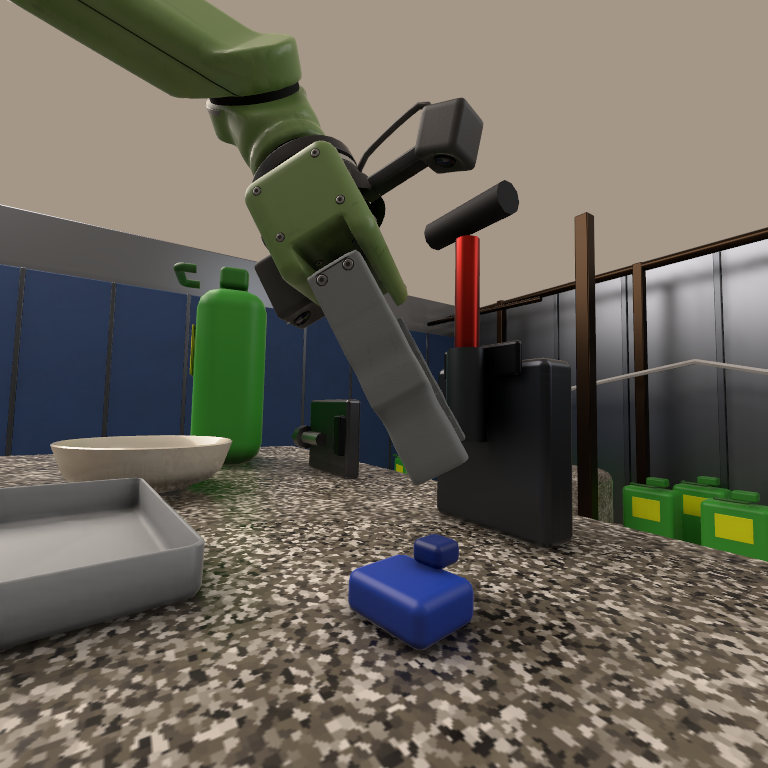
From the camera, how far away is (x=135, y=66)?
0.22 meters

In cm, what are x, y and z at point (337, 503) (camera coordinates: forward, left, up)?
(44.0, 5.2, -13.3)

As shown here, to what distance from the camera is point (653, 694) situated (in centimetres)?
14.9

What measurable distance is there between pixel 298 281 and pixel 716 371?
3.52 metres

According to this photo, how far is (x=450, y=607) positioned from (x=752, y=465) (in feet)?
11.22

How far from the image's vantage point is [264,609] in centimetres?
20.6

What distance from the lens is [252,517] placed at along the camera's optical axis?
0.38 m

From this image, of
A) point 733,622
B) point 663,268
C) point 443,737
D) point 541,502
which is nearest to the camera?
point 443,737

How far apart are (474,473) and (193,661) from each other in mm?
258

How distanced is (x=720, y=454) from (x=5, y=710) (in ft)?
11.69

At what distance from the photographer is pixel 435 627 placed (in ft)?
0.57

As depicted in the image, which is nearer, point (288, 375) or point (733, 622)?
point (733, 622)

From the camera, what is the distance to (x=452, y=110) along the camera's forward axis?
0.589 feet

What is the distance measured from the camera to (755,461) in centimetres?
257.6

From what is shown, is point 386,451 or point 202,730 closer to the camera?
point 202,730

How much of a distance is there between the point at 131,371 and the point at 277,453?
2.62 metres

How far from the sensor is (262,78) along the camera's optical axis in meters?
0.21

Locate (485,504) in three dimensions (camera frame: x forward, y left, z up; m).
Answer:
(0.348, -0.090, -0.107)

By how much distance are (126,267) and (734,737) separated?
3631 mm

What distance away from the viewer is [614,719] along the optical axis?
0.449 ft

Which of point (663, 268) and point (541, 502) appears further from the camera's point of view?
point (663, 268)

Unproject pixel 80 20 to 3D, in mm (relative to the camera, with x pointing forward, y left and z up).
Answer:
(206, 159, 190)

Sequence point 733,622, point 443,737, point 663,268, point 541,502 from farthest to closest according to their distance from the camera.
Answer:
point 663,268 → point 541,502 → point 733,622 → point 443,737
